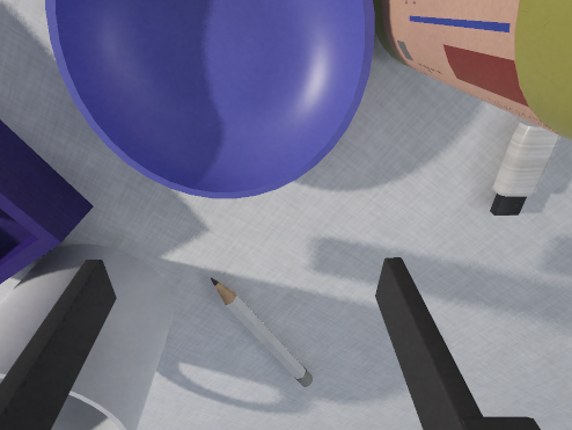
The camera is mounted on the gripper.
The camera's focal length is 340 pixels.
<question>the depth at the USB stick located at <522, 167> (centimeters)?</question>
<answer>15.4 cm</answer>
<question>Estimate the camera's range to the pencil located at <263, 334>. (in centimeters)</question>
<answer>20.9 cm</answer>
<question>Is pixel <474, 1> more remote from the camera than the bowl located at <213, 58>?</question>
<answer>no</answer>
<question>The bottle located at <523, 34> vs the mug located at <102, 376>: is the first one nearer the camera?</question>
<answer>yes</answer>
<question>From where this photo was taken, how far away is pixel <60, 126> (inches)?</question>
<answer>5.8 in</answer>
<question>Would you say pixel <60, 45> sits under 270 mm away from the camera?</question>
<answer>yes</answer>
